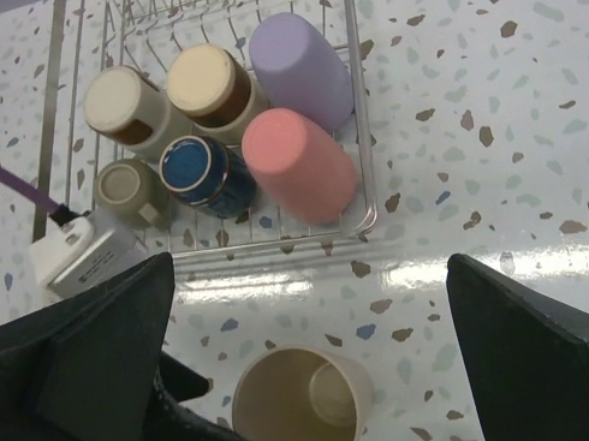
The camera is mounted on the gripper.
Q1. If a robot asked for the leftmost of the coral-pink cup at 295,160 and the dark blue-black mug at 206,177 picked the coral-pink cup at 295,160, did it make a mistake?
Options: yes | no
A1. yes

Q2. To help someone find the dark blue-black mug at 206,177, should I tell them to look left of the coral-pink cup at 295,160 in the image?
Options: no | yes
A2. yes

